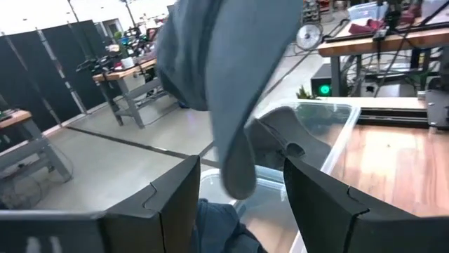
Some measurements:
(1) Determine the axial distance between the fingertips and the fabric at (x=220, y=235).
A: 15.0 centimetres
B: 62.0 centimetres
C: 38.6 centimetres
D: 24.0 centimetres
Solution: A
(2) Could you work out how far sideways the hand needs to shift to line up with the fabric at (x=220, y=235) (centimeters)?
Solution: left by 1.8 centimetres
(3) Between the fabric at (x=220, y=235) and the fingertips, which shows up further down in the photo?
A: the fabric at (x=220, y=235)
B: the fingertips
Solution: A
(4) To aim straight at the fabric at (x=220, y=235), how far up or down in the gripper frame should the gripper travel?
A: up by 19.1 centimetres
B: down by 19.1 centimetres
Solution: B
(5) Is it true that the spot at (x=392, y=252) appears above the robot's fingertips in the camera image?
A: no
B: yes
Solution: A
